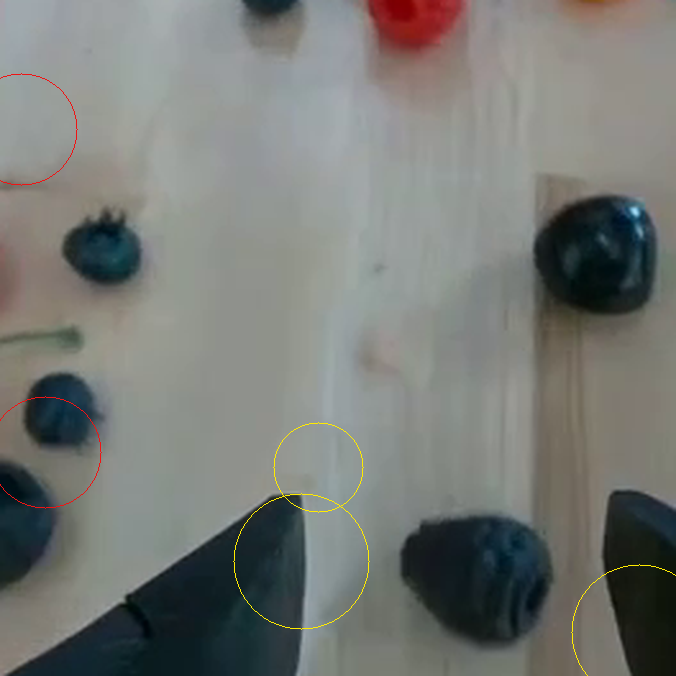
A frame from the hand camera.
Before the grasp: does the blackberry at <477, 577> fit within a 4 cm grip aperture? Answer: yes
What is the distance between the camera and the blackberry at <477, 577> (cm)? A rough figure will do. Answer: About 14 cm from the camera.
